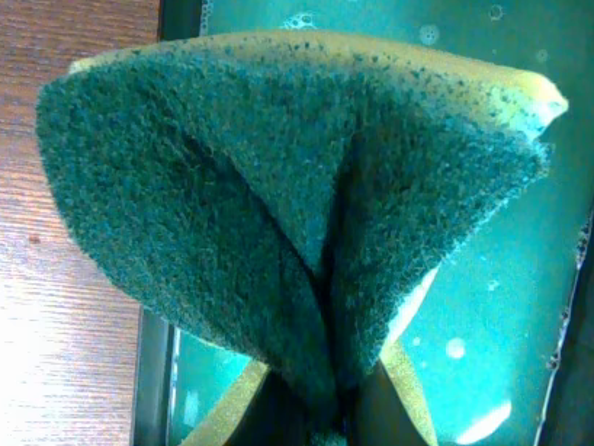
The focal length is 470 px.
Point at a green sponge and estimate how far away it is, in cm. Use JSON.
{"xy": [279, 164], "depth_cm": 6.8}
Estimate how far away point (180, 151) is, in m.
0.067
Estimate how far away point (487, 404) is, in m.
0.221
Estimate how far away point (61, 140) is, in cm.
6.6
